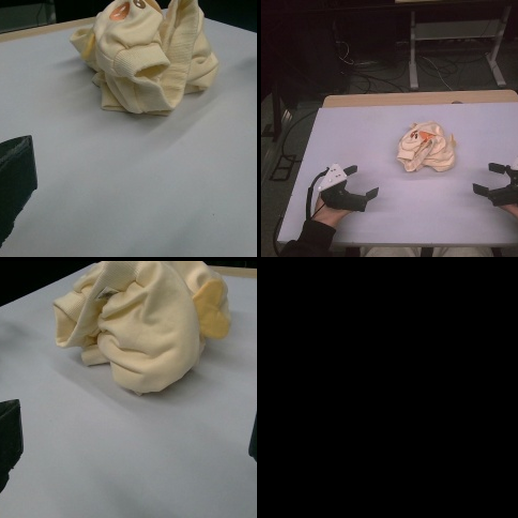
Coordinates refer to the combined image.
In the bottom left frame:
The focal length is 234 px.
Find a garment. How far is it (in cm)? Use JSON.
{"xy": [146, 325], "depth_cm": 19.1}
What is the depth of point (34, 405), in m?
0.249
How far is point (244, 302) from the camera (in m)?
0.311
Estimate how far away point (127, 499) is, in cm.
15.5
